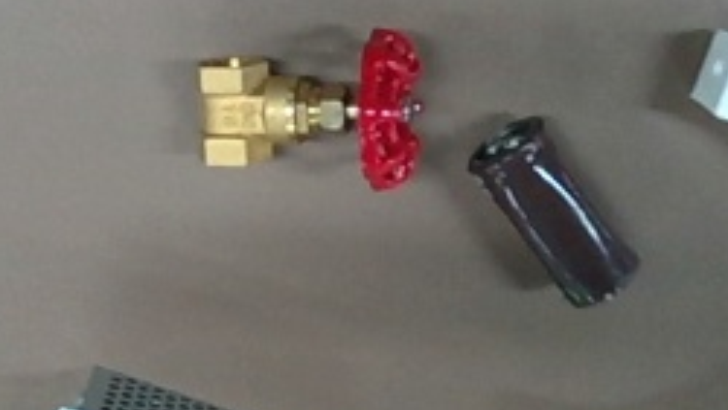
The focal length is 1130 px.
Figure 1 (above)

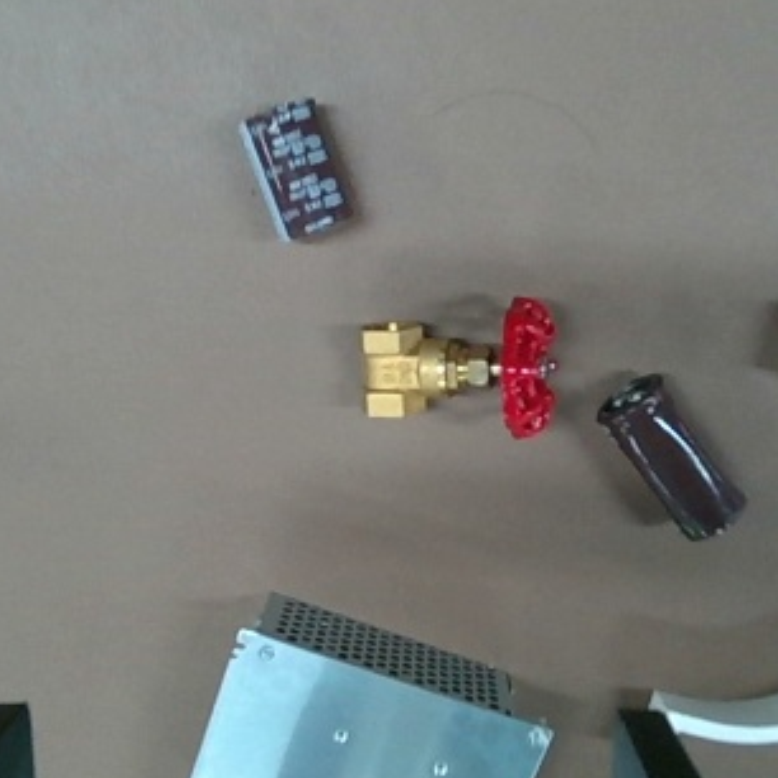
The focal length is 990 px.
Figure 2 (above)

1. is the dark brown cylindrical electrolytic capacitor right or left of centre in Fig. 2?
right
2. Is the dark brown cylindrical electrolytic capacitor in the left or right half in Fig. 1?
right
